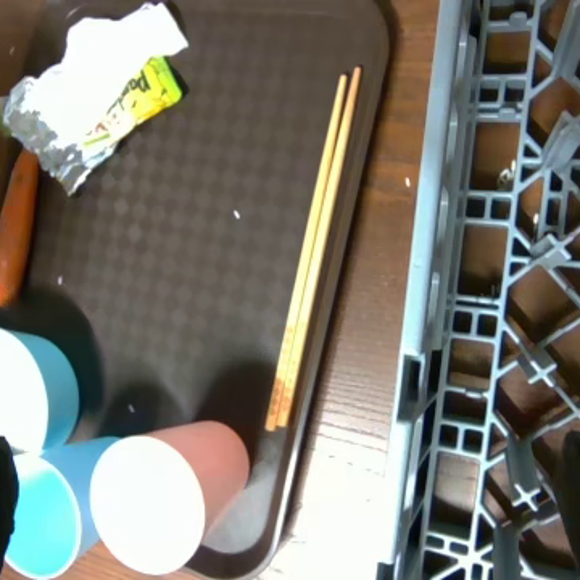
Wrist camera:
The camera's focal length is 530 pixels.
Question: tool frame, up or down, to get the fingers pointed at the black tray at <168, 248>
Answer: down

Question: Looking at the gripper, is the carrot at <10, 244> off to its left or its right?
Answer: left

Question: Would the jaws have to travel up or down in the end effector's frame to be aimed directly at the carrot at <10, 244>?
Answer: down

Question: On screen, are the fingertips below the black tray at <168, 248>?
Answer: yes

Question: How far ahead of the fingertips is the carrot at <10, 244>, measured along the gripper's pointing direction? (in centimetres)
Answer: about 32 centimetres

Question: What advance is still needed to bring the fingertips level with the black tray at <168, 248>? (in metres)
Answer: about 0.29 metres

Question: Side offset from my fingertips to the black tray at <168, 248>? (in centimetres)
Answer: 9 centimetres left

